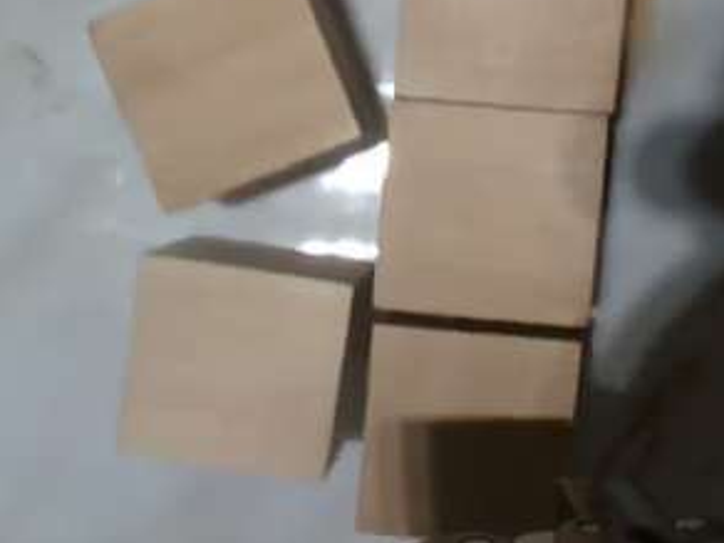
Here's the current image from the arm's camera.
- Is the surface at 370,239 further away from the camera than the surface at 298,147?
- Yes
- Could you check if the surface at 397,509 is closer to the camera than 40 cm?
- Yes
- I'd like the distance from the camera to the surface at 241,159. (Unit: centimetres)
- The range from the camera to the surface at 241,159 is 25.7 cm.
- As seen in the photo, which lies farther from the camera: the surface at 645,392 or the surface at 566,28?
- Of the pair the surface at 645,392 and the surface at 566,28, the one farther out is the surface at 645,392.
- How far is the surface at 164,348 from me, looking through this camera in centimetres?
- The range from the camera to the surface at 164,348 is 26.2 cm.
